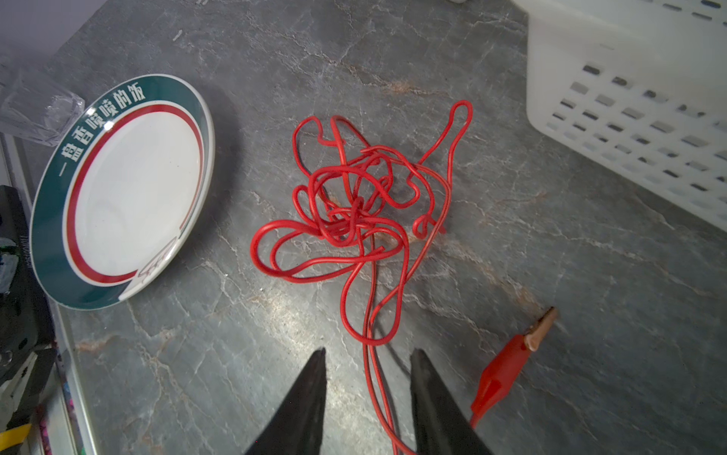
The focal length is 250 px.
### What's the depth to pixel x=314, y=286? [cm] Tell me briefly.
Looks like 18.1 centimeters.

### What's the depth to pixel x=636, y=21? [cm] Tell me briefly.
Looks like 6.5 centimeters.

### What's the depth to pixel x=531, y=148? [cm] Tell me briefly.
Looks like 16.7 centimeters.

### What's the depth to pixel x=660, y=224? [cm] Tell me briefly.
Looks like 14.1 centimeters.

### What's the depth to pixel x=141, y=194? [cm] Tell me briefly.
Looks like 23.4 centimeters.

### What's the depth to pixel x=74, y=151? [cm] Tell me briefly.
Looks like 25.5 centimeters.

